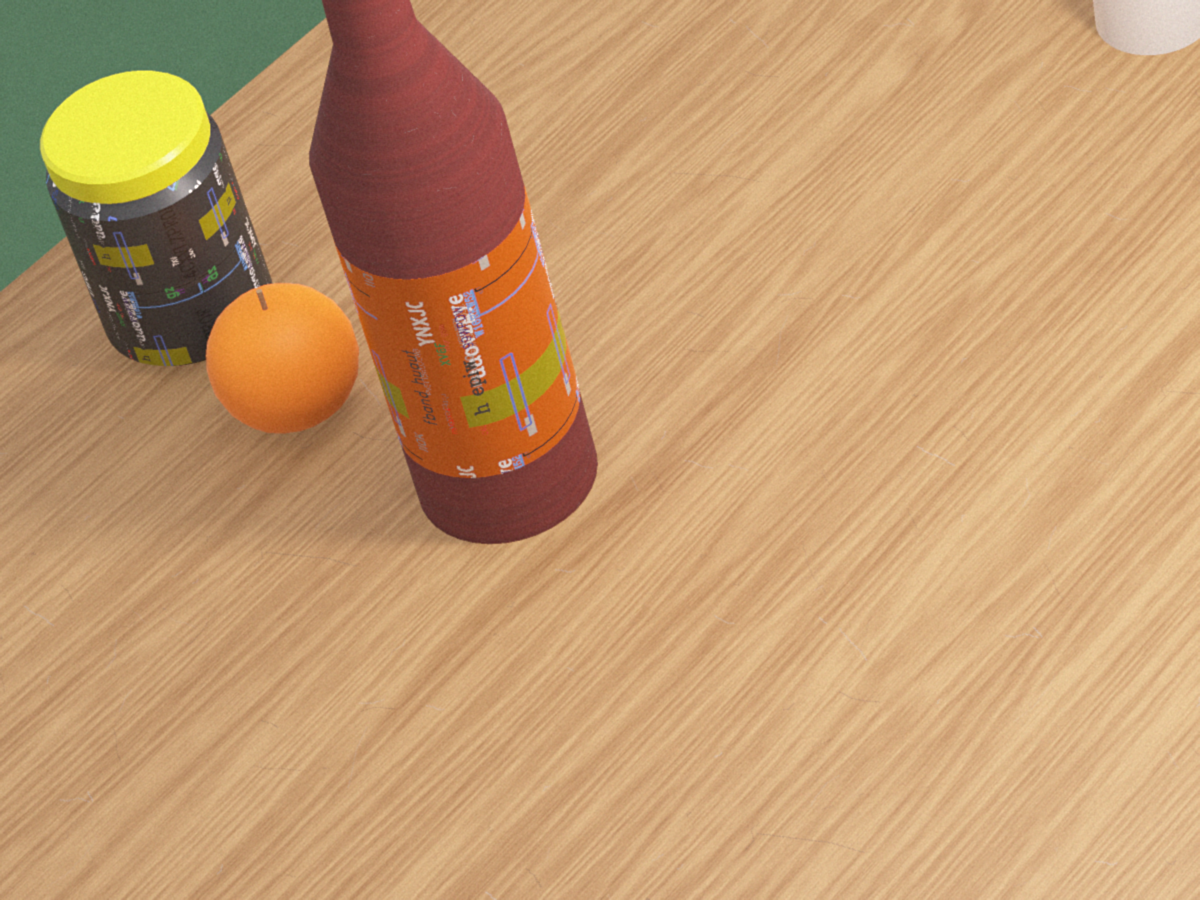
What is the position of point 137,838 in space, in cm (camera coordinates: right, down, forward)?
(-17.8, 15.0, 133.7)

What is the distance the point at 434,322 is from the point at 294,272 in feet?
0.791

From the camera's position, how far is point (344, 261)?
1321mm

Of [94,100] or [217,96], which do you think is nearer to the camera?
[94,100]

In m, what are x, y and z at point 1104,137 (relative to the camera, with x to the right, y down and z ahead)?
(0.219, -0.136, 1.509)

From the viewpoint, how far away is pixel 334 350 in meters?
1.444

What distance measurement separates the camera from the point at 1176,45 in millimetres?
1537

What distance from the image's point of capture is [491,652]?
53.91 inches

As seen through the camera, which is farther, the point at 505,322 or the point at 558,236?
the point at 558,236

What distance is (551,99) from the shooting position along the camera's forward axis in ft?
5.236

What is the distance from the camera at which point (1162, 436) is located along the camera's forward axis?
138.2cm

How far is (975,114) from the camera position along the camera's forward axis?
5.036 ft

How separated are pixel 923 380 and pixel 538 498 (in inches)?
6.62

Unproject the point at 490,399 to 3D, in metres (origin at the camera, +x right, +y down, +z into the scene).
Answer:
(-0.043, -0.020, 1.351)

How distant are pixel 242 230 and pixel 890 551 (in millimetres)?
325

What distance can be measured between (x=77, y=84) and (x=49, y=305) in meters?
1.624

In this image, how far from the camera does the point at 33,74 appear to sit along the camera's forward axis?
3170 mm

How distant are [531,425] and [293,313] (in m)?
0.132

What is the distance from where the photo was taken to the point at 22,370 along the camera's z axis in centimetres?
153.5

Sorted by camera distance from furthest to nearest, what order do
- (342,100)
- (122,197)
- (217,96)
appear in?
(217,96), (122,197), (342,100)

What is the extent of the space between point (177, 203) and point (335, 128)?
193 mm

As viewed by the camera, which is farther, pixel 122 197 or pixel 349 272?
pixel 122 197

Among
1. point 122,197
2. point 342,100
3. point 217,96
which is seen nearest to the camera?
point 342,100
